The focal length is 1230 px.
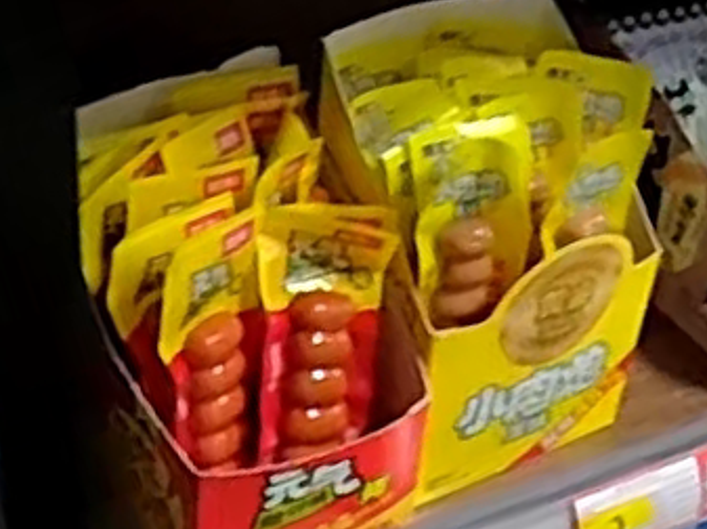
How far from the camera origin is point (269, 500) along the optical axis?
1.623ft

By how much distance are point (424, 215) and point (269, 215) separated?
0.065m

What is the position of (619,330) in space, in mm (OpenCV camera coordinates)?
(127, 31, 601)

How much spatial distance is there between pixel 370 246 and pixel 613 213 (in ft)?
0.368

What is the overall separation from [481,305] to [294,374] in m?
0.089

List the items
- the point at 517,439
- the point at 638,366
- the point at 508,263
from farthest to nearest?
the point at 638,366, the point at 517,439, the point at 508,263

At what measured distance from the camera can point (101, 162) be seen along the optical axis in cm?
49.0

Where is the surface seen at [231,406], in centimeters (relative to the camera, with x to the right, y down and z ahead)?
(-5.0, 5.8, 50.2)

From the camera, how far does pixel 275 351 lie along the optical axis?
0.502 meters

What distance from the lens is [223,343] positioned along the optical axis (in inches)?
19.53

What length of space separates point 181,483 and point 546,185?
0.209m

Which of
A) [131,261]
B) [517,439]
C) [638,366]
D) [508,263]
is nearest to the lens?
[131,261]

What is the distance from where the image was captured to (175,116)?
525 mm

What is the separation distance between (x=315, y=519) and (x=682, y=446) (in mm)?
232

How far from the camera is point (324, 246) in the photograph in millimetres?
512

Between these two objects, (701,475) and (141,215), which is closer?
(141,215)

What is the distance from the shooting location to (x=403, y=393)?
21.94 inches

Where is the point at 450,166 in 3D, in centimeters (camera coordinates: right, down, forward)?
(4.0, -4.1, 51.4)

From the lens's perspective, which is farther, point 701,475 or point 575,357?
point 701,475

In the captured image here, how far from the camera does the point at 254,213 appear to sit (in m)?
0.486

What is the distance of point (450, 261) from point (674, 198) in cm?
21.3

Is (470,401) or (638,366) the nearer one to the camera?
(470,401)

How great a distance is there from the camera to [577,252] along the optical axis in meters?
0.530
